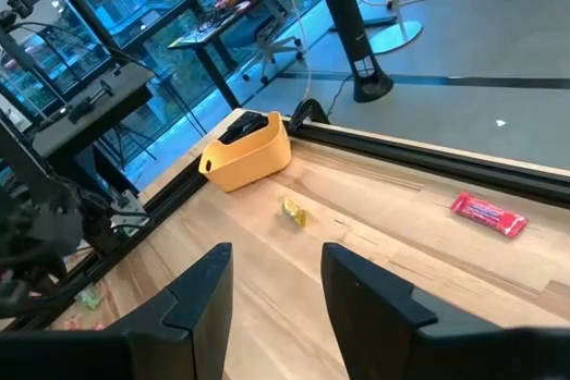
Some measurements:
| remaining end effector advance to the red candy at column 507, row 222 | 20 centimetres. |
